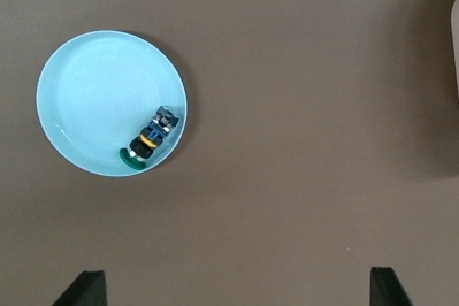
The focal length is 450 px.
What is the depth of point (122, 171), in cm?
57.3
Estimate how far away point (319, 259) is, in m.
0.62
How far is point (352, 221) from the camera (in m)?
0.61
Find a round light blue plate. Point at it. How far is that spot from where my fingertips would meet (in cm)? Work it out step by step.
Where the fingertips would meet: at (241, 277), depth ~ 16.4 cm
Round light blue plate: at (102, 85), depth ~ 56.4 cm
Ahead = object depth - fingertip depth = 56.4 - 16.4 = 40.0 cm
Right of the fingertips ~ -20.1 cm
Down from the fingertips ~ -9.1 cm
Total distance = sqrt(ahead**2 + right**2 + down**2) = sqrt(40.0**2 + (-20.1)**2 + (-9.1)**2) = 45.7 cm
